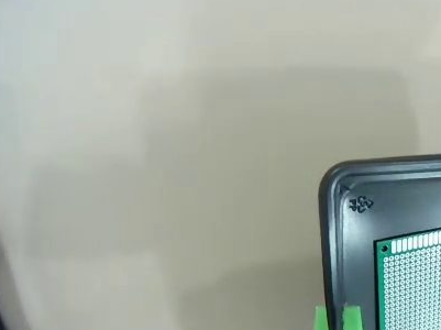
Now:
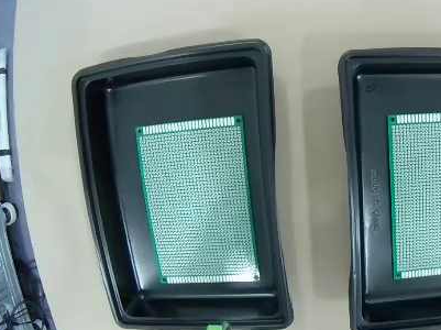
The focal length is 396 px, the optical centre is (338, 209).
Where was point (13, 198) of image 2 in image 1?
out of view
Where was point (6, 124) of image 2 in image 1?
out of view
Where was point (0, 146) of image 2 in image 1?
out of view
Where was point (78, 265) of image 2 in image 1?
out of view
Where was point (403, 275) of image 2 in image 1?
out of view
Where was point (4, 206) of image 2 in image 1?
out of view
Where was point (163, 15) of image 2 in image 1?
out of view
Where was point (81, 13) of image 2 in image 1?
out of view
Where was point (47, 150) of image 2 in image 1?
out of view
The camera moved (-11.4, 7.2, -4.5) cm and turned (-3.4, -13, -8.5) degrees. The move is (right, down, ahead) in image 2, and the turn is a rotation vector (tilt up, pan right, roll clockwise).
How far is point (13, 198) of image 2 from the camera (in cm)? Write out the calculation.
Match in image 1: out of view, so can't triangulate
Depth ~ 112.4 cm
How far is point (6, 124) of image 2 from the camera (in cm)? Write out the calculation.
Match in image 1: out of view, so can't triangulate
Depth ~ 102.3 cm
